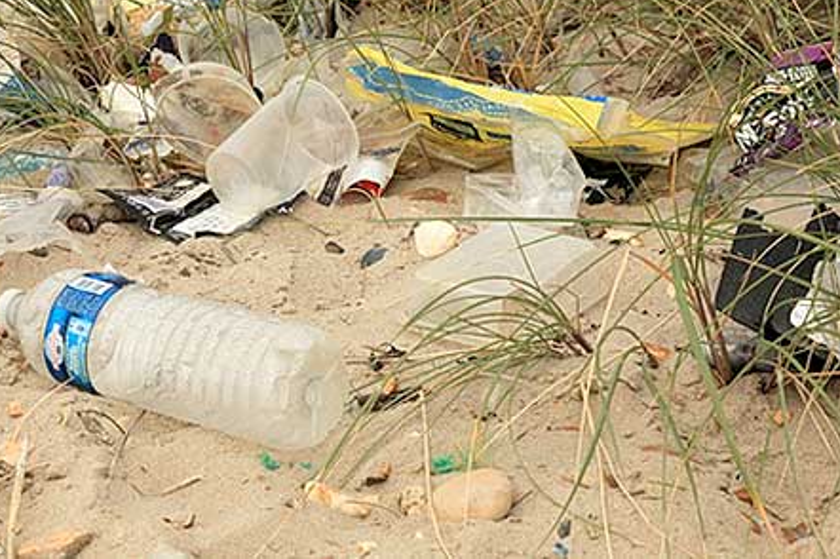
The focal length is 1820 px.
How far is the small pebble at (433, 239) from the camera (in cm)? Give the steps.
Endpoints: (412, 238), (460, 238)
Physical size ≈ 7.1 cm
Apparent size = 460 - 412 = 48 px
Depth = focal length × physical size / apparent size = 1820 × 7.1 / 48 = 269.2 cm
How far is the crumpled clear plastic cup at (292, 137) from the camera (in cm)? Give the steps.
Endpoints: (212, 190), (345, 105)
Physical size ≈ 24.6 cm
Apparent size = √((345 - 212)² + (190 - 105)²) = 158 px
Depth = focal length × physical size / apparent size = 1820 × 24.6 / 158 = 283.4 cm
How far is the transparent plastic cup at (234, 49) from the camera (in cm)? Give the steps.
Endpoints: (178, 26), (285, 72)
Physical size ≈ 20.1 cm
Apparent size = √((285 - 178)² + (72 - 26)²) = 116 px
Depth = focal length × physical size / apparent size = 1820 × 20.1 / 116 = 315.4 cm
